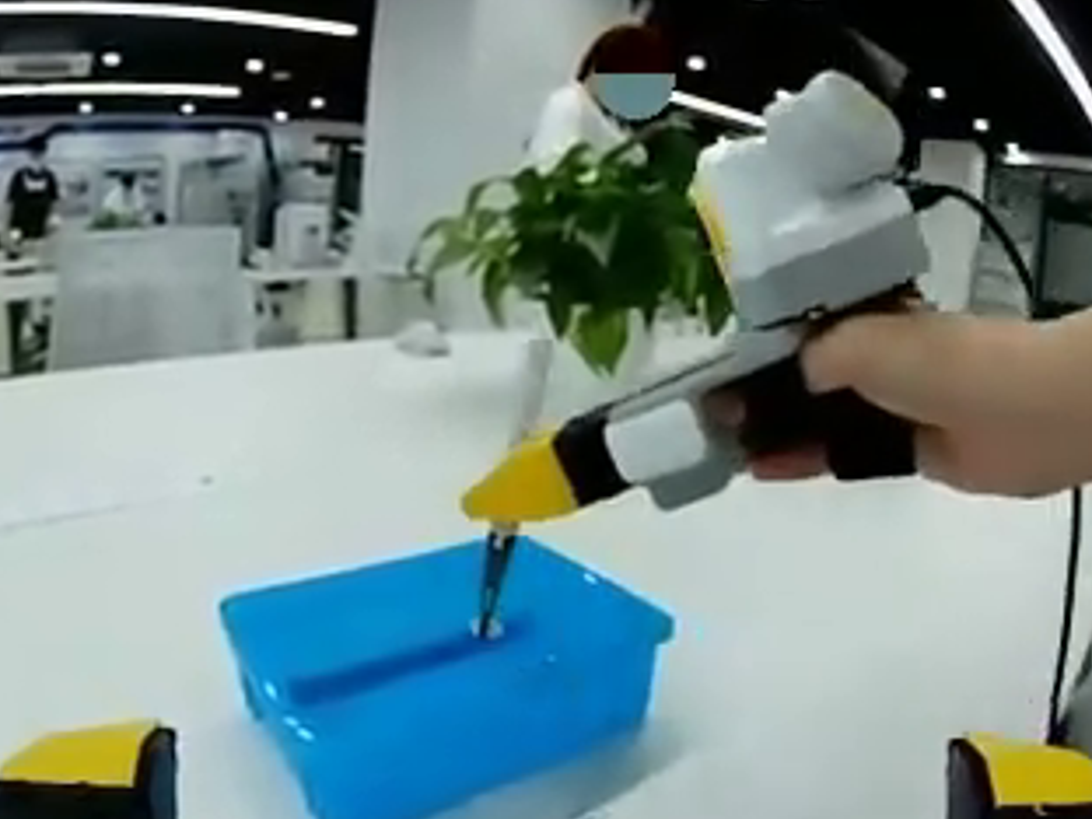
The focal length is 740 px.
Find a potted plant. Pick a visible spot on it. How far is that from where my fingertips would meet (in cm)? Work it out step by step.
Where the fingertips would meet: pixel (586, 732), depth ≈ 11.6 cm
Potted plant: pixel (593, 232), depth ≈ 74.4 cm
Forward = object depth - fingertip depth = 74.4 - 11.6 = 62.8 cm
Right of the fingertips ≈ 2.4 cm
Down from the fingertips ≈ -21.5 cm
Total distance = √(forward² + right² + down²) = √(62.8² + 2.4² + (-21.5)²) = 66.4 cm
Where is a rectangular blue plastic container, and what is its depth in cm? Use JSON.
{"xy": [484, 705], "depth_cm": 24.6}
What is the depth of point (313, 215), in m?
3.296
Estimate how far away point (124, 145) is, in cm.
441.4
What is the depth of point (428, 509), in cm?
55.8
